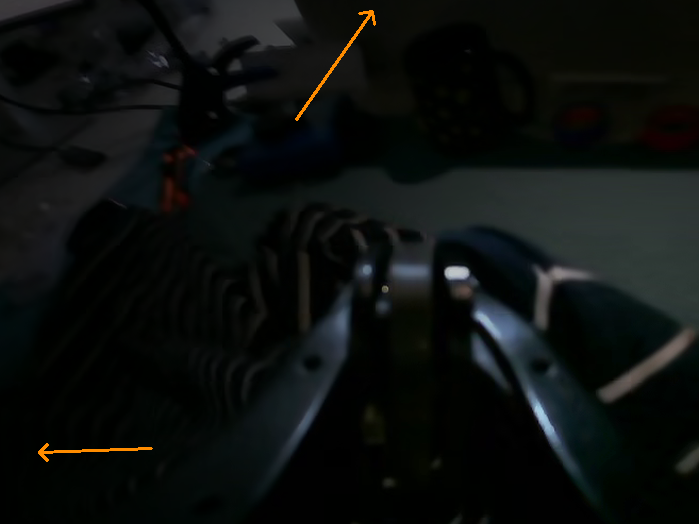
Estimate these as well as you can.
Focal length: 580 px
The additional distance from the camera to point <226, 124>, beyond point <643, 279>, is 411 mm.
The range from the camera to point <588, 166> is 458 mm.
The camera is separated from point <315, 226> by 454 mm.
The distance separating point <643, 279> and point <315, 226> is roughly 239 mm.
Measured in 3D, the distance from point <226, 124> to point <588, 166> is 480 mm.
